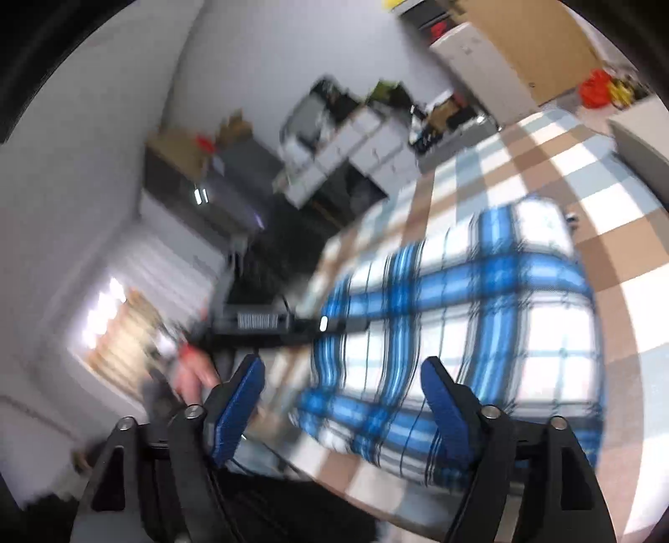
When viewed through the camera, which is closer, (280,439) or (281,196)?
(280,439)

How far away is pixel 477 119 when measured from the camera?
0.811 metres

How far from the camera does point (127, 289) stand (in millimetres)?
2257

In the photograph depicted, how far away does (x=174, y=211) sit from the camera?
2.201m

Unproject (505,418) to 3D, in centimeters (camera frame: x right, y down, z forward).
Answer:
(5.4, 4.2, 6.4)

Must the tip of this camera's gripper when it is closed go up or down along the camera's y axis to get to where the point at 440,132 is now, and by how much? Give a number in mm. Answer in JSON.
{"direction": "up", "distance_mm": 749}

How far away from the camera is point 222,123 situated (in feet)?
5.276

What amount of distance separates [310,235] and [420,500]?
6.071 ft

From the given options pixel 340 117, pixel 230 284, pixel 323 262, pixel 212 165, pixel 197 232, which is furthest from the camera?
pixel 197 232

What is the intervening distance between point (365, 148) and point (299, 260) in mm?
1098

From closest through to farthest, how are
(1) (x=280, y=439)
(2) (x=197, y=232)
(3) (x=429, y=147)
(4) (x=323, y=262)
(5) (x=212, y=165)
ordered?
(1) (x=280, y=439) < (4) (x=323, y=262) < (3) (x=429, y=147) < (5) (x=212, y=165) < (2) (x=197, y=232)

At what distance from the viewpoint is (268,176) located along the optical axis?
175.5 cm

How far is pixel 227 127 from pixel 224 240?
108.8 centimetres

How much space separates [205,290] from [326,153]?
7.582ft

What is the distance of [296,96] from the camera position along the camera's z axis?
146.5cm

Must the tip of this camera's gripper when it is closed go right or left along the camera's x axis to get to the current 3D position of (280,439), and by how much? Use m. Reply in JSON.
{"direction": "left", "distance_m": 0.097}

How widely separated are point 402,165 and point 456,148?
44.6 cm

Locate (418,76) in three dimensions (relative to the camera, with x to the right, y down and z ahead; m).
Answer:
(0.480, -1.317, 1.135)

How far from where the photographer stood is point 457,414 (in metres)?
0.073

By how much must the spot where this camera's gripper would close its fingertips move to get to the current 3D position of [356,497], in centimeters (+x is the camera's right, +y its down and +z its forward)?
(1.5, 17.6, 7.1)

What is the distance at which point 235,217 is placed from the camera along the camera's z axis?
6.378ft

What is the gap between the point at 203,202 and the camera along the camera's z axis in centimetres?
199.2

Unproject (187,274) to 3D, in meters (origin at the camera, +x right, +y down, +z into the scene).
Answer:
(-1.857, -0.179, 2.741)

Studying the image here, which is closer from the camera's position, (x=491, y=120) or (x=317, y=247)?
(x=491, y=120)

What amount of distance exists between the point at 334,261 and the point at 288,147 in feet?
3.811

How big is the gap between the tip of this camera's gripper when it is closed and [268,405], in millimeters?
392

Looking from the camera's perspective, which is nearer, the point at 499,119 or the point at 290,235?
the point at 499,119
